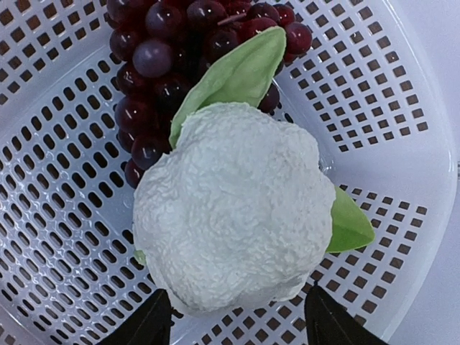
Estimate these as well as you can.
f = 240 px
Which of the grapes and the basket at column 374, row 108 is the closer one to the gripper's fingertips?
grapes

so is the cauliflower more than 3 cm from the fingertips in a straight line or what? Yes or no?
yes

